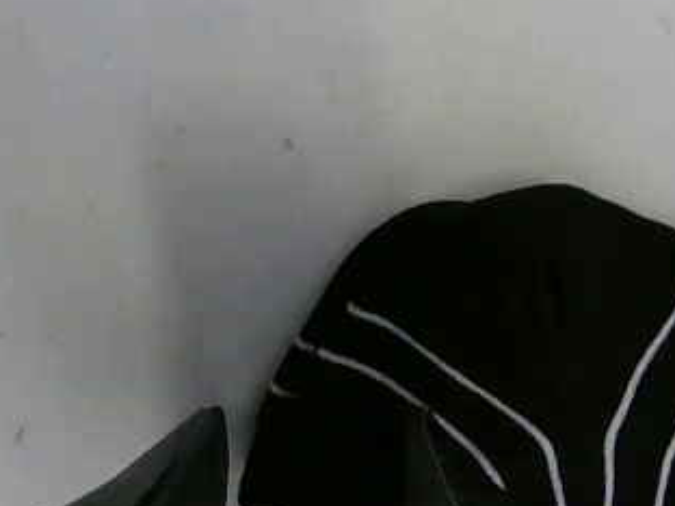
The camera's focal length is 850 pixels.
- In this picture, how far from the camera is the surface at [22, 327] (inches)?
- 5.5 in
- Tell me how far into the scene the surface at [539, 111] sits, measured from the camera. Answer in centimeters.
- 13.4 cm
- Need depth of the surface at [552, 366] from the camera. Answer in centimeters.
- 14.6 cm
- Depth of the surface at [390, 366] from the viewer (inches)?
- 5.7 in
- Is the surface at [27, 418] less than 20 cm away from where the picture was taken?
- Yes
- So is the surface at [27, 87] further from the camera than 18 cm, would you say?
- No
